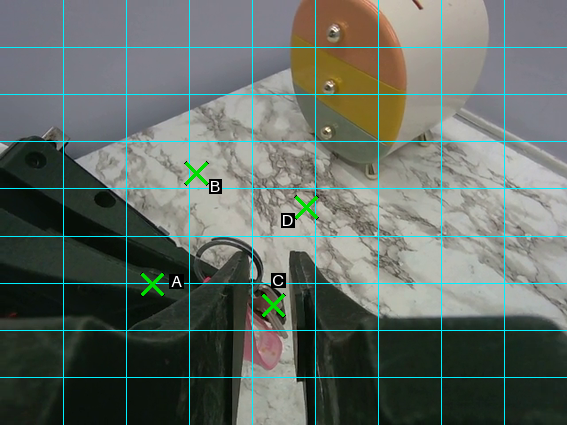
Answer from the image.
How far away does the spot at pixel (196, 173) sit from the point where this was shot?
59.4 cm

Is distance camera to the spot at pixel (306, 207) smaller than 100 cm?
yes

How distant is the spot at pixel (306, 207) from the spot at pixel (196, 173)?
20.1 cm

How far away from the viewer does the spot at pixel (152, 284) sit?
15.1 cm

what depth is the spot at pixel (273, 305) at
16.5 cm

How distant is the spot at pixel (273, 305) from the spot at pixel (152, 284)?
5.6 cm

